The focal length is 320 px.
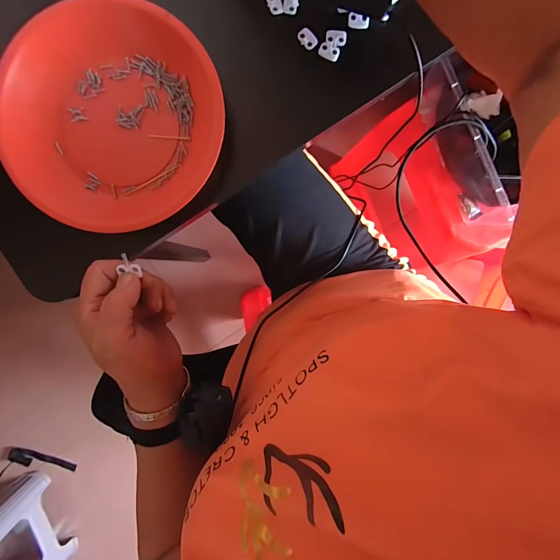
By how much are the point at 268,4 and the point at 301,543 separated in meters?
0.412

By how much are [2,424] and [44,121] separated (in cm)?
179.5

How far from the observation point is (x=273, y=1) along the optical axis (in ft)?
0.957

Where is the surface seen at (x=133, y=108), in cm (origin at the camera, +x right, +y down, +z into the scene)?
(-13.6, -16.0, 29.6)

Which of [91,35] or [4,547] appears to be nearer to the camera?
[91,35]

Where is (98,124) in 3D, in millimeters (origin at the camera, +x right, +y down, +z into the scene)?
(-171, -147, 300)

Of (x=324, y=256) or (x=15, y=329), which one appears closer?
(x=324, y=256)

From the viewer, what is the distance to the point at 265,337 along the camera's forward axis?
36.3cm

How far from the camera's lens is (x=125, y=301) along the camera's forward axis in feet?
0.765

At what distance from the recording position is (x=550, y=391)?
132 mm

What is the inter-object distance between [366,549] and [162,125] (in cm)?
34.4

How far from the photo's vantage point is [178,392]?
0.915 feet

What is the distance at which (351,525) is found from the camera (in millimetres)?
156

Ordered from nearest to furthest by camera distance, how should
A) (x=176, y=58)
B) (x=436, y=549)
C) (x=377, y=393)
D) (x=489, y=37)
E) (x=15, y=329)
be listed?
(x=436, y=549)
(x=377, y=393)
(x=489, y=37)
(x=176, y=58)
(x=15, y=329)

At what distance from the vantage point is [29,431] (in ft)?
5.012

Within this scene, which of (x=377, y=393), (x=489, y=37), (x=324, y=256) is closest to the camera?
(x=377, y=393)

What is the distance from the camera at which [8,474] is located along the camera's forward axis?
1016 mm

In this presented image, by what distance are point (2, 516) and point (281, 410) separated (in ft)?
3.938

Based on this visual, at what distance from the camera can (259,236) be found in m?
0.403

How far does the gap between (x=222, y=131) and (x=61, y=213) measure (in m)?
0.159

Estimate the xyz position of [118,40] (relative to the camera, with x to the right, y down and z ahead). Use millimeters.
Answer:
(-147, -217, 288)

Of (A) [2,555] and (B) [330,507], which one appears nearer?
(B) [330,507]

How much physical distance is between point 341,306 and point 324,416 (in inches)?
5.63
